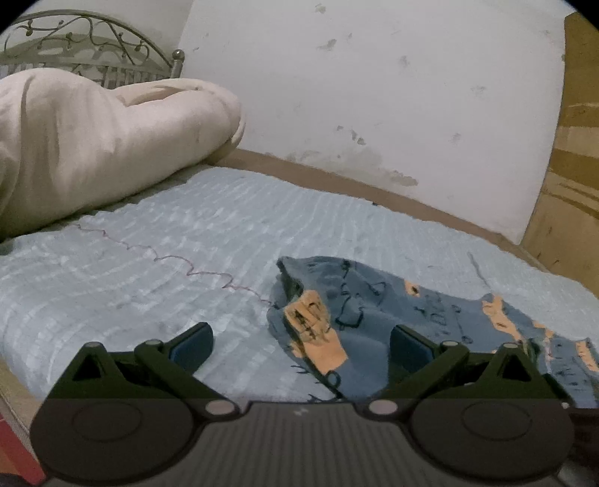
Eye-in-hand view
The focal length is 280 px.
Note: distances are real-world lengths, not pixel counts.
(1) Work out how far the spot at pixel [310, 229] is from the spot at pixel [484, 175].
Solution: 130.8 cm
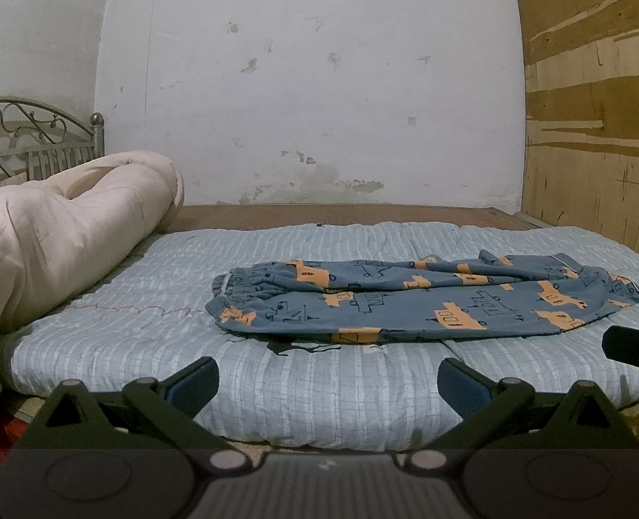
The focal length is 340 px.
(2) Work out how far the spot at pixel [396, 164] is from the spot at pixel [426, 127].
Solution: 23.7 cm
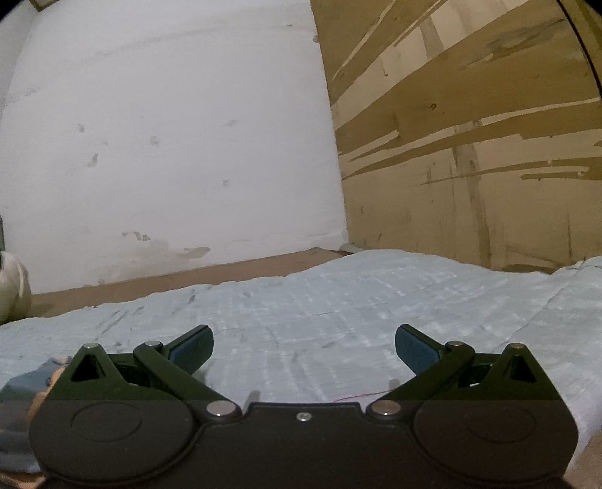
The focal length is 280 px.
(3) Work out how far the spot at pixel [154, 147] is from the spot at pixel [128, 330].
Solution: 122.2 cm
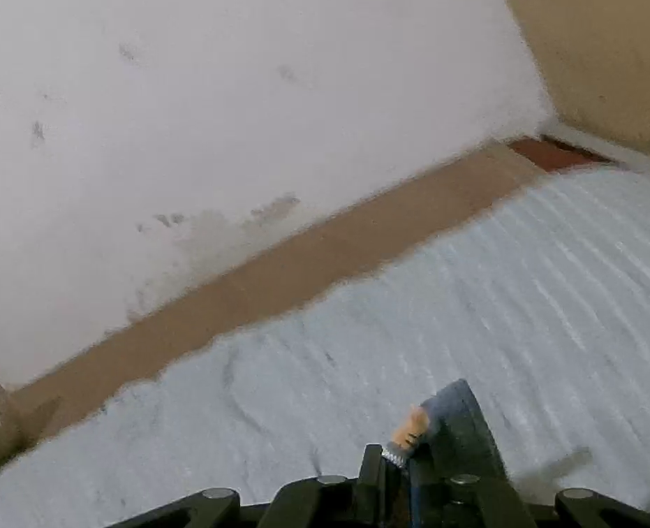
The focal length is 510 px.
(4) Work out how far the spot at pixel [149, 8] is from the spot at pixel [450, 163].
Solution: 94.2 cm
